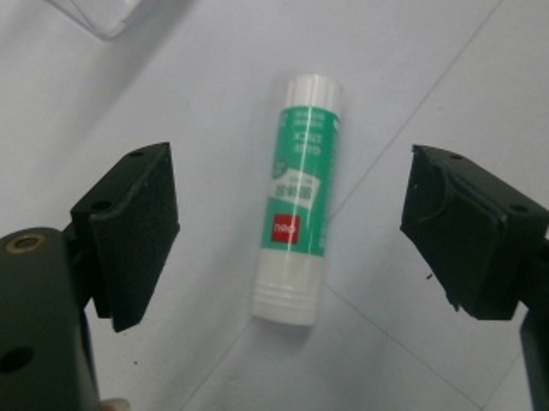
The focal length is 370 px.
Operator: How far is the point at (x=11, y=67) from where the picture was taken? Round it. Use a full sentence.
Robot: The distance from the camera to the point at (x=11, y=67) is 7 inches.
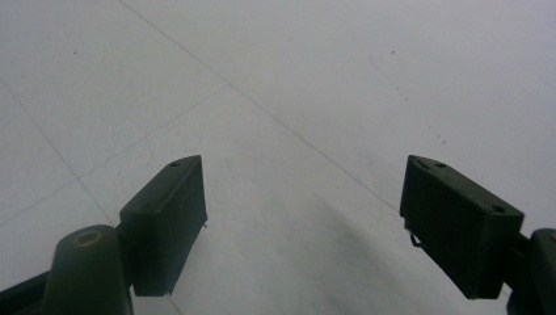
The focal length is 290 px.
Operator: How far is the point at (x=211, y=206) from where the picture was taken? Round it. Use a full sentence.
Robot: The distance from the camera to the point at (x=211, y=206) is 5 inches.
